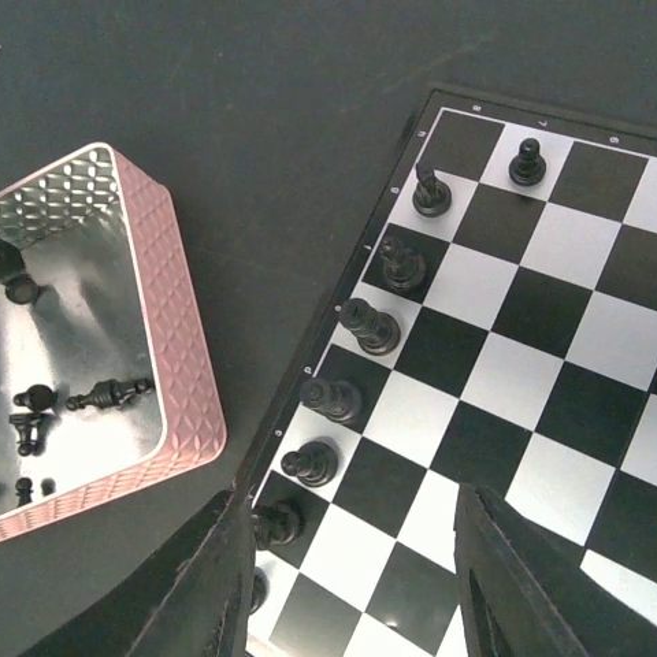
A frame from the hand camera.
- whats the distance to the glossy checked board at (563, 342) from the gripper fingers
[cm] No need to be exact. Tell me briefly.
- My estimate: 15cm.
